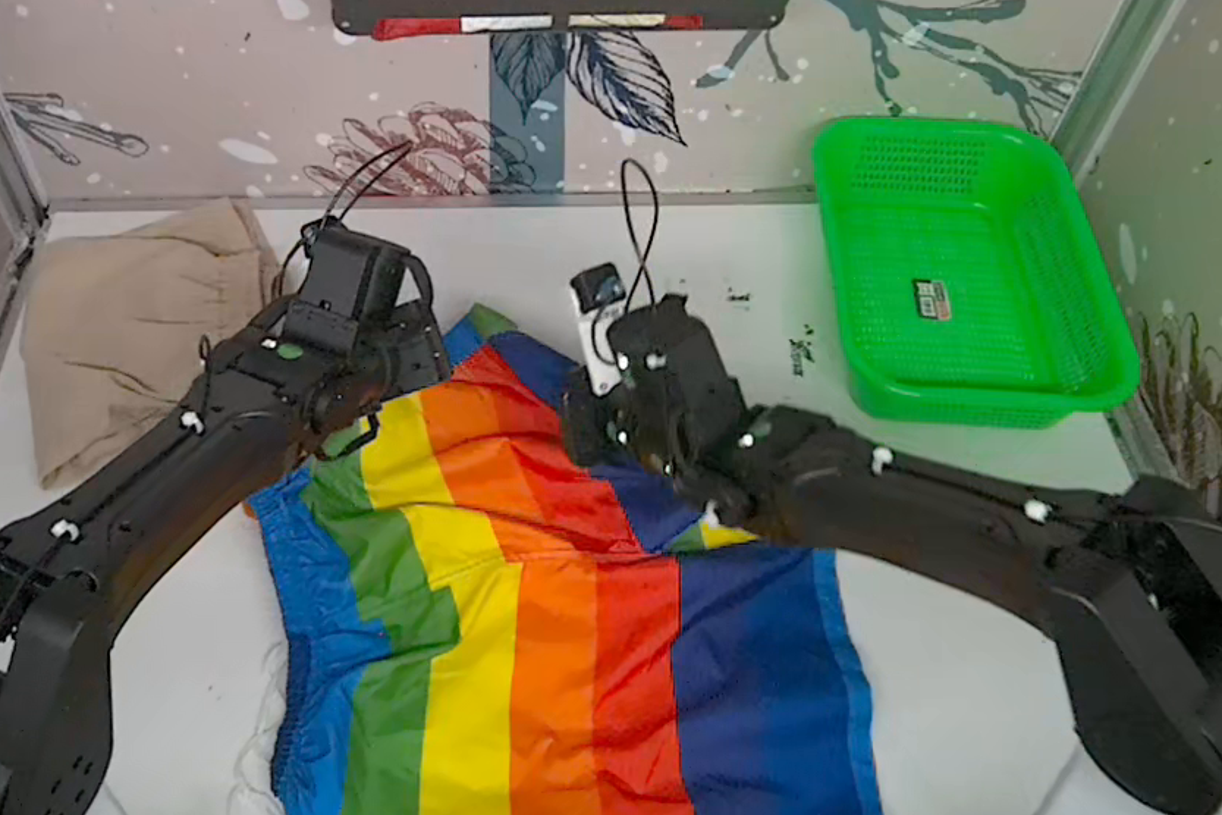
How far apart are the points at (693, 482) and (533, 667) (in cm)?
27.7
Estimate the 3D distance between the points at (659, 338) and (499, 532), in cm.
30.7
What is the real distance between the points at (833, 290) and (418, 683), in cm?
53.9
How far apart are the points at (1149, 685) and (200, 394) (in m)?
0.482
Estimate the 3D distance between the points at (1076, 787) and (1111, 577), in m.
0.164
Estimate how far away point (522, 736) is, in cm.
83.9
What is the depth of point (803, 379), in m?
1.086
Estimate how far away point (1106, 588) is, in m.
0.472
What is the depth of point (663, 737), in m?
0.824
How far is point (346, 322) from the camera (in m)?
0.689
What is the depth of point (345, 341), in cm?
68.9
